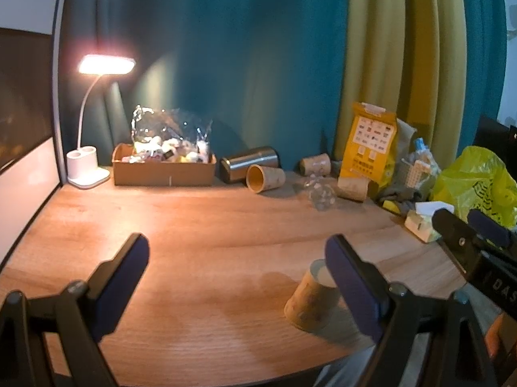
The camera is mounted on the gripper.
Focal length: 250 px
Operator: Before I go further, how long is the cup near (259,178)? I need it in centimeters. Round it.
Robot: 10 cm
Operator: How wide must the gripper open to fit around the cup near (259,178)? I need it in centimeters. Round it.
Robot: 6 cm
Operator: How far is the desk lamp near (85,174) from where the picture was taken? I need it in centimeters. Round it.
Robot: 55 cm
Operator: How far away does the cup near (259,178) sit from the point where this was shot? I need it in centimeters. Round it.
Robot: 64 cm
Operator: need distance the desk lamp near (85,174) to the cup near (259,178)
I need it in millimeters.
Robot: 455 mm
